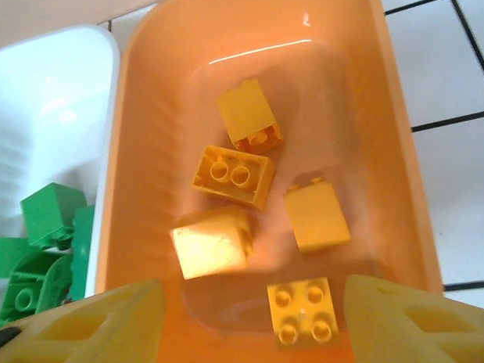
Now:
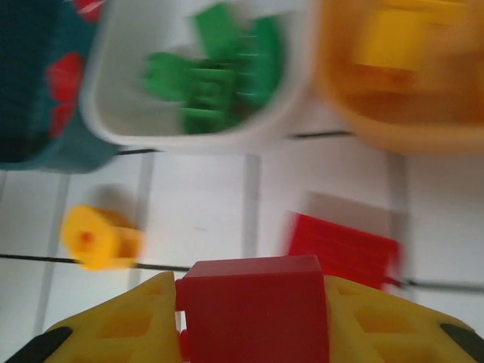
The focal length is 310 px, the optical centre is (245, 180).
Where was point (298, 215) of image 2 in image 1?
out of view
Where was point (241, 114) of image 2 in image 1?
hidden
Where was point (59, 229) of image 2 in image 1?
out of view
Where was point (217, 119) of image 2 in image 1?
hidden
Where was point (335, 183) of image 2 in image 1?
out of view
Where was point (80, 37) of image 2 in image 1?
out of view
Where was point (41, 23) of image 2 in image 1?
out of view
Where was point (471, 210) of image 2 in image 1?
out of view
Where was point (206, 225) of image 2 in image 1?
out of view
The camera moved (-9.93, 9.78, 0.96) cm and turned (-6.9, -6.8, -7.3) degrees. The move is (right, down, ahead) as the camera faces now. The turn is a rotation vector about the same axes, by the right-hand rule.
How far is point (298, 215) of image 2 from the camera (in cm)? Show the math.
In image 1: out of view, so can't triangulate
Depth: about 19.2 cm
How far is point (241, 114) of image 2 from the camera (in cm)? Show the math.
In image 1: hidden, so can't triangulate
Depth: about 23.0 cm
